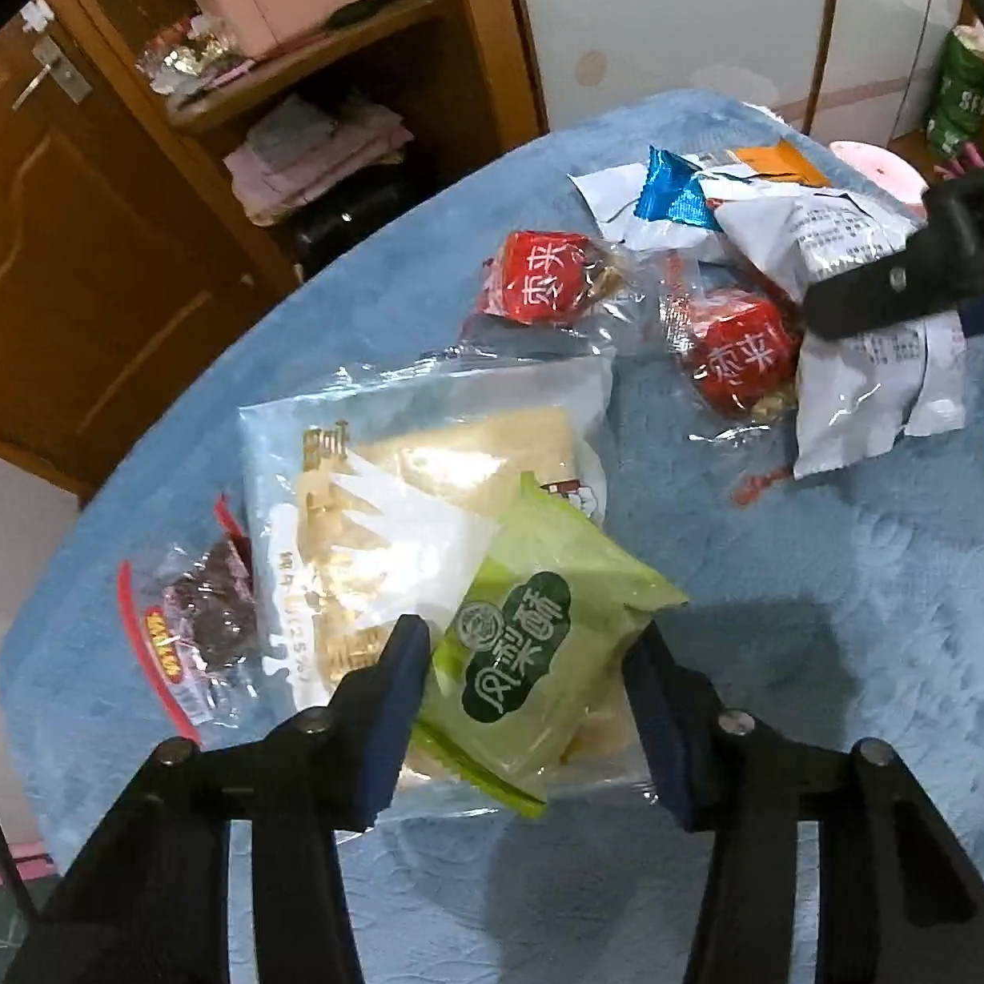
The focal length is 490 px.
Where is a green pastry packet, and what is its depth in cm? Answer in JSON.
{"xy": [554, 605], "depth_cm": 10.4}
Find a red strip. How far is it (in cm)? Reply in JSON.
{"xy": [185, 728], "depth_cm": 15.7}
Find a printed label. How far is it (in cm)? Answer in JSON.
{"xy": [514, 641], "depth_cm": 10.5}
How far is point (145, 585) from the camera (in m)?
0.165
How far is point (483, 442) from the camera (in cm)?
13.6
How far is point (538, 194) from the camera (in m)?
0.205
